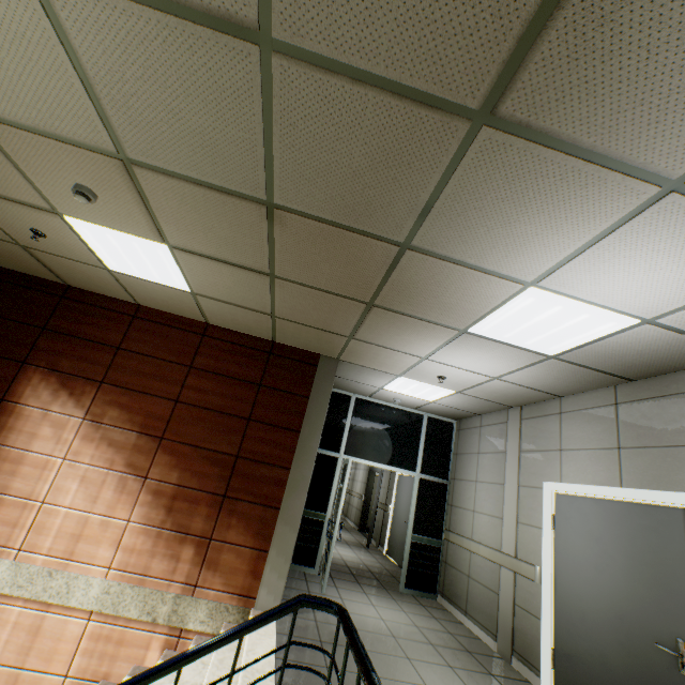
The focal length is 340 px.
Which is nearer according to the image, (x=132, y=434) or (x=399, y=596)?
(x=132, y=434)

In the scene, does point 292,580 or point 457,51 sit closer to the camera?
point 457,51

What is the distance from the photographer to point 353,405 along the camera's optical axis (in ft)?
23.2

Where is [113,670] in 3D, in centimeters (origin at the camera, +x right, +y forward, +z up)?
(-247, 371, -355)

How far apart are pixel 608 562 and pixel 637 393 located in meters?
1.74

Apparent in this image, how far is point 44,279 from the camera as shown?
4.88 m

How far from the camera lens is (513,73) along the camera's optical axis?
1.38 metres

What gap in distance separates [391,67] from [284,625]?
503cm

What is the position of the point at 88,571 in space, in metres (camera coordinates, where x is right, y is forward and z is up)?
(-2.92, 3.94, -2.63)

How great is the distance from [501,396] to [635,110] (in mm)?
4340

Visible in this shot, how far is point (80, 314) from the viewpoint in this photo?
15.8 feet

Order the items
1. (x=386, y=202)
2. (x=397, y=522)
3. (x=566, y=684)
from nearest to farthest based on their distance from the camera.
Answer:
(x=386, y=202)
(x=566, y=684)
(x=397, y=522)

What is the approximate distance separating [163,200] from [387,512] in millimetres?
9670

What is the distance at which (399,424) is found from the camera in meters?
7.16

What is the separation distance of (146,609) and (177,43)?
5192 mm

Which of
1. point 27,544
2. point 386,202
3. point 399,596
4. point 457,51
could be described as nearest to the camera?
point 457,51

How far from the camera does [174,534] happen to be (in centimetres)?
419

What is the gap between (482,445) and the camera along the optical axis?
6.18 metres

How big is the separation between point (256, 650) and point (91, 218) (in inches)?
168

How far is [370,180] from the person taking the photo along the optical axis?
2014 mm

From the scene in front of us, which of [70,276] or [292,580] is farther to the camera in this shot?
[292,580]

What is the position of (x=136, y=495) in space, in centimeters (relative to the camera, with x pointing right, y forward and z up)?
(-256, 425, -189)

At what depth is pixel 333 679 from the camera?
10.1 feet
